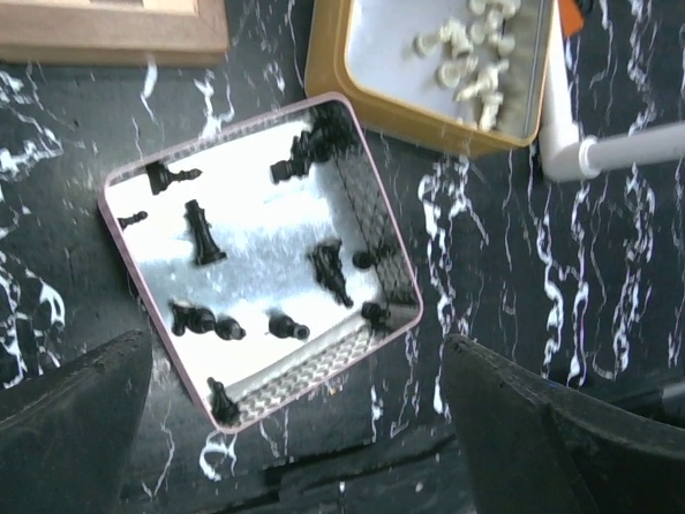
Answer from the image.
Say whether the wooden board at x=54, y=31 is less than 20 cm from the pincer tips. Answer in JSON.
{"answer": false}
